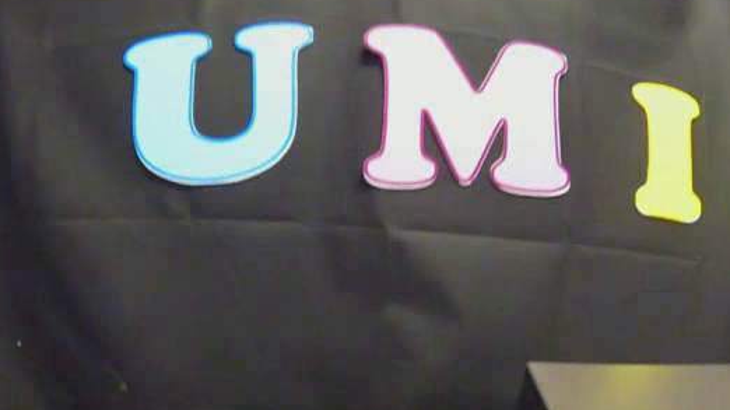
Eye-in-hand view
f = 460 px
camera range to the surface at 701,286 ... 28 in
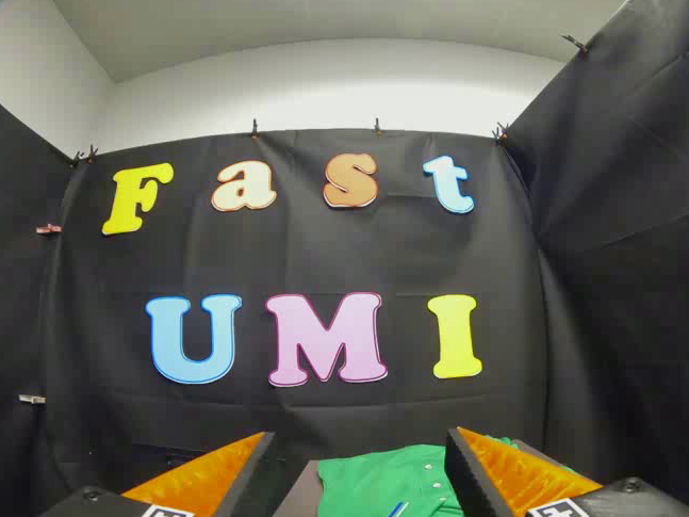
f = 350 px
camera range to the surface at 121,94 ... 76 in
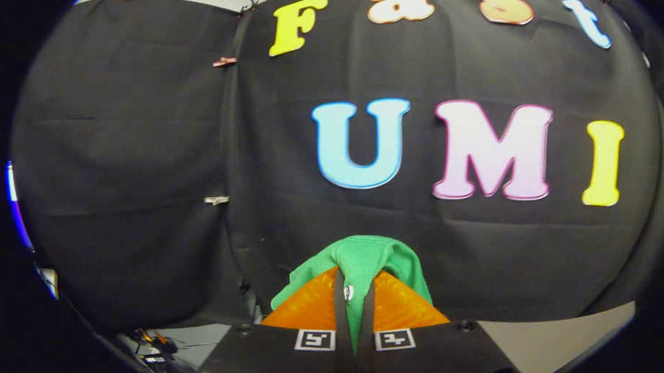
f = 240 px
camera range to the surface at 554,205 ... 18 in
